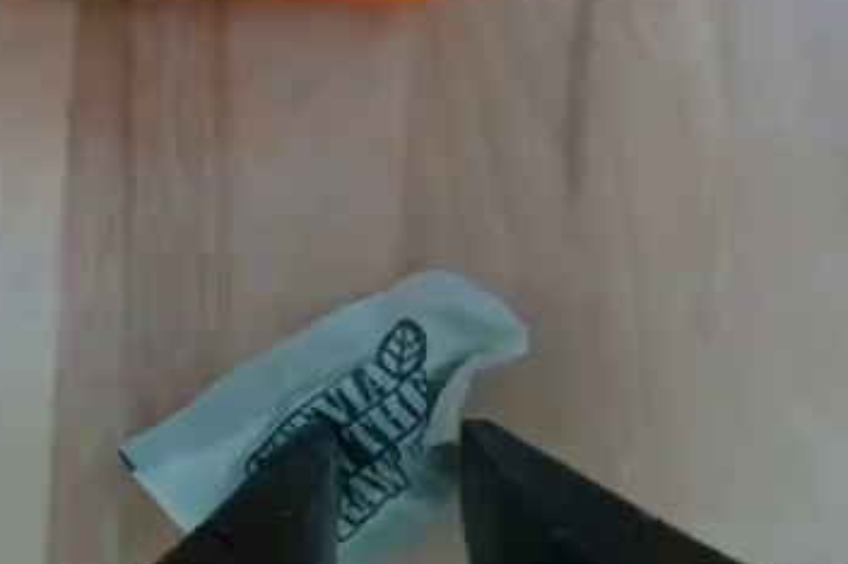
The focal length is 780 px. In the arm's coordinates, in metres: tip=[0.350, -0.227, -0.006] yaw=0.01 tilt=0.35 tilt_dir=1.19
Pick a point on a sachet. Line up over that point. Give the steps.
Sachet: at (384, 466)
Where the gripper would land: (389, 444)
Offset right in the image ~ -0.001 m
Offset up in the image ~ -0.003 m
Image right, in the arm's axes = (cos(yaw), sin(yaw)) = (cos(0.01), sin(0.01)) = (1.000, 0.010)
Image up, in the arm's axes = (-sin(yaw), cos(yaw)) = (-0.010, 1.000)
Move = offset right * image right + offset up * image up = -0.001 * (1.000, 0.010) + (-0.003) * (-0.010, 1.000) = (-0.001, -0.003) m
Goal = tip + move = (0.350, -0.227) + (-0.001, -0.003) = (0.349, -0.230) m
Length of the move = sqrt((-0.001)**2 + (-0.003)**2) = 0.003 m
Lined up already (within 0.02 m)? 0.003 < 0.02, so yes
